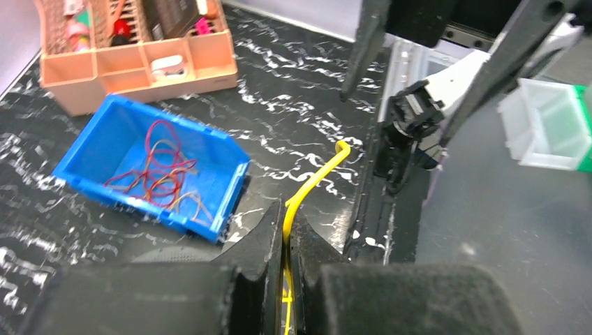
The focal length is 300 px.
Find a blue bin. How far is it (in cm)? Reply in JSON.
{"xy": [105, 153], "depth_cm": 49.6}
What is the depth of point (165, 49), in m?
0.563
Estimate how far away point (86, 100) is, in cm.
55.1
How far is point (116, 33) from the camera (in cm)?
62.6
